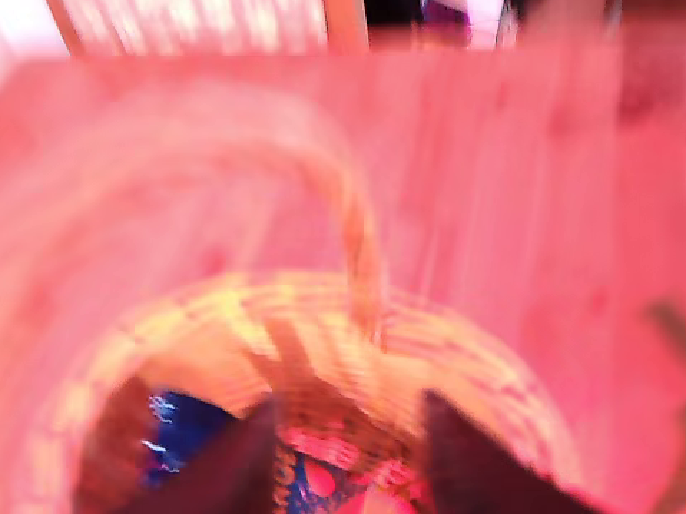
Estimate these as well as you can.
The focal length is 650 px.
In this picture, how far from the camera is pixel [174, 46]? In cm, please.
Roughly 64 cm
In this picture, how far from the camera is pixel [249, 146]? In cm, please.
Roughly 53 cm
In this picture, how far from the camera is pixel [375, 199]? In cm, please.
Roughly 47 cm
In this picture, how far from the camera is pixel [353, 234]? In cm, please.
Roughly 45 cm
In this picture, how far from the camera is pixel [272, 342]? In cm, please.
Roughly 31 cm
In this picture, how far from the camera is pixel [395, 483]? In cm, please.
Roughly 30 cm
